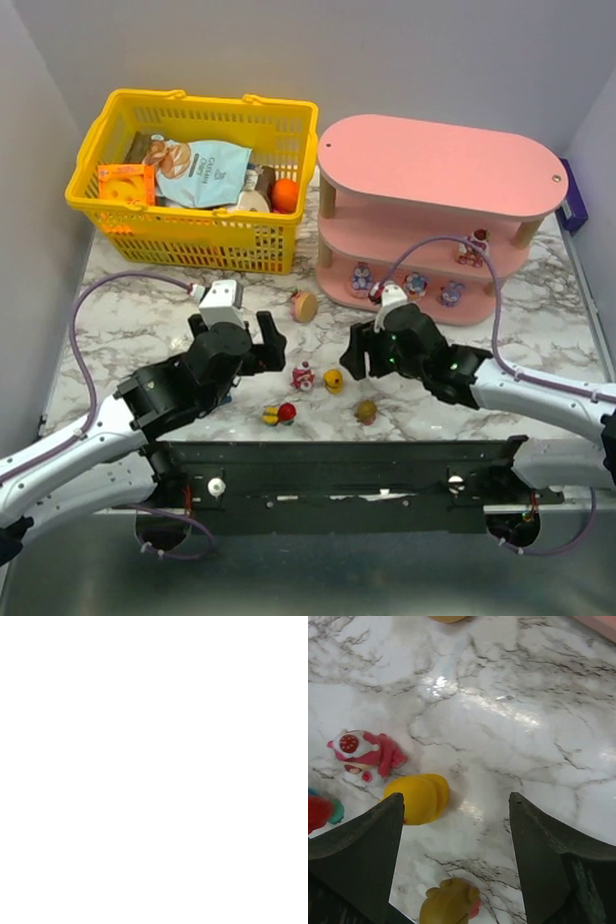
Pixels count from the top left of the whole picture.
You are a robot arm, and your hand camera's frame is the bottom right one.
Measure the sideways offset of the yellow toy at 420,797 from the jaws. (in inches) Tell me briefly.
For the yellow toy at 420,797: 1.0 inches to the left.
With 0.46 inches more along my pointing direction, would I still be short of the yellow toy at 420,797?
Yes.
